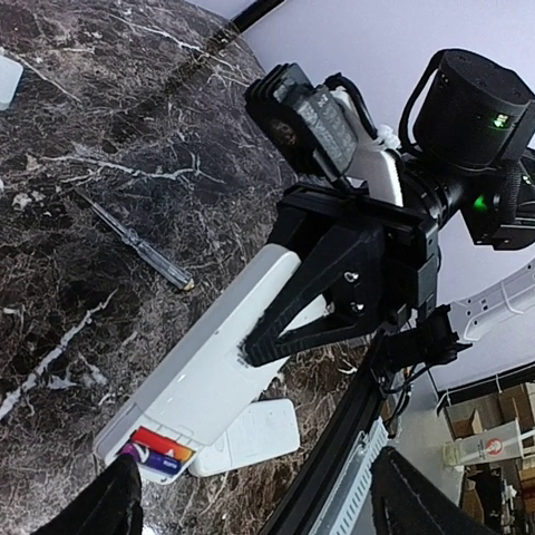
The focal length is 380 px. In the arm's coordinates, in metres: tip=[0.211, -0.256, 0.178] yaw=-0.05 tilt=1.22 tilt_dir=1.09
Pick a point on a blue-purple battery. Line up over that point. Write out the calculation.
Blue-purple battery: pixel (163, 463)
Spot straight below the gripper: (44, 467)
Gap right in the image ≈ 0.036 m
Gap up in the image ≈ 0.010 m
Image right, in the arm's axes = (cos(yaw), sin(yaw)) = (cos(-0.05), sin(-0.05)) = (0.999, -0.050)
Image up, in the arm's axes = (-sin(yaw), cos(yaw)) = (0.050, 0.999)
Move = gap right × image right + gap up × image up = 0.036 × (0.999, -0.050) + 0.010 × (0.050, 0.999) = (0.036, 0.008) m
New position = tip + move = (0.211, -0.256) + (0.036, 0.008) = (0.247, -0.248) m
Length of the move = √(0.036² + 0.008²) = 0.037 m
Lined up before moving (within 0.02 m)? 0.037 ≥ 0.02, so no
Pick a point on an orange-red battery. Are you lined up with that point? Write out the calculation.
Orange-red battery: pixel (145, 437)
Spot straight below the gripper: (44, 467)
Gap right in the image ≈ 0.018 m
Gap up in the image ≈ 0.020 m
Image right, in the arm's axes = (cos(yaw), sin(yaw)) = (cos(-0.05), sin(-0.05)) = (0.999, -0.050)
Image up, in the arm's axes = (-sin(yaw), cos(yaw)) = (0.050, 0.999)
Move = gap right × image right + gap up × image up = 0.018 × (0.999, -0.050) + 0.020 × (0.050, 0.999) = (0.019, 0.019) m
New position = tip + move = (0.211, -0.256) + (0.019, 0.019) = (0.230, -0.237) m
Length of the move = √(0.019² + 0.019²) = 0.027 m
Lined up (within 0.02 m)? 0.027 ≥ 0.02, so no
